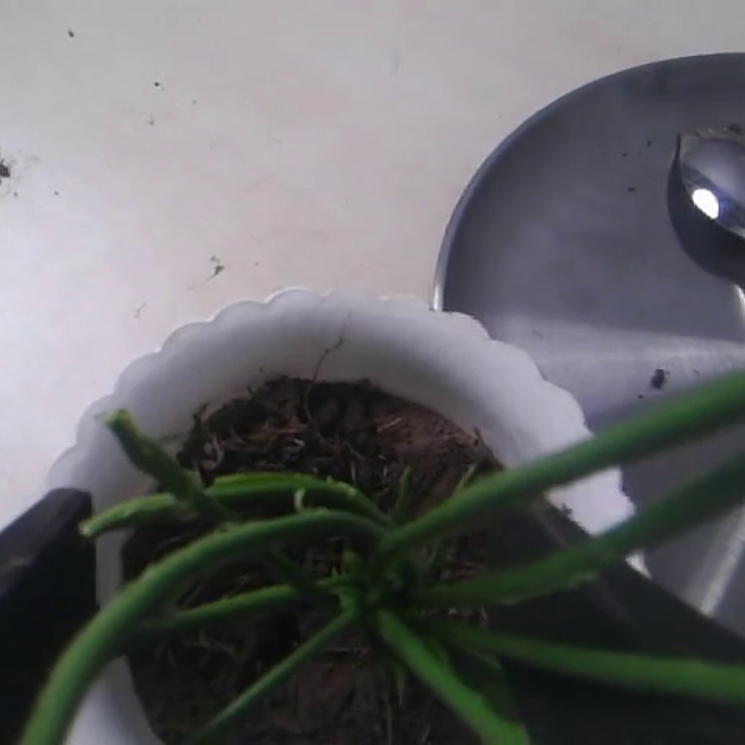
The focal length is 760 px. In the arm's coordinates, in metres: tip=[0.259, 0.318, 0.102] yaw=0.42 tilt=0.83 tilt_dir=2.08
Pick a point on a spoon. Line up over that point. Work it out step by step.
Spoon: pixel (725, 200)
Where the gripper would land: (326, 636)
Offset right in the image ≈ 0.144 m
Offset up in the image ≈ 0.149 m
Image right, in the arm's axes = (cos(yaw), sin(yaw)) = (cos(0.42), sin(0.42)) = (0.913, 0.408)
Image up, in the arm's axes = (-sin(yaw), cos(yaw)) = (-0.408, 0.913)
Move = offset right × image right + offset up × image up = 0.144 × (0.913, 0.408) + 0.149 × (-0.408, 0.913) = (0.071, 0.195) m
Goal = tip + move = (0.259, 0.318) + (0.071, 0.195) = (0.330, 0.513) m
Distance to move = √(0.071² + 0.195²) = 0.208 m
Lined up before the move (within 0.02 m)? 0.208 ≥ 0.02, so no
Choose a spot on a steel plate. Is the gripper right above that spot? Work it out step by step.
Steel plate: pixel (582, 233)
Where the gripper would land: (326, 636)
Offset right in the image ≈ 0.094 m
Offset up in the image ≈ 0.140 m
Image right, in the arm's axes = (cos(yaw), sin(yaw)) = (cos(0.42), sin(0.42)) = (0.913, 0.408)
Image up, in the arm's axes = (-sin(yaw), cos(yaw)) = (-0.408, 0.913)
Move = offset right × image right + offset up × image up = 0.094 × (0.913, 0.408) + 0.140 × (-0.408, 0.913) = (0.029, 0.166) m
Goal = tip + move = (0.259, 0.318) + (0.029, 0.166) = (0.288, 0.484) m
Distance to move = √(0.029² + 0.166²) = 0.169 m
Lined up (within 0.02 m)? 0.169 ≥ 0.02, so no
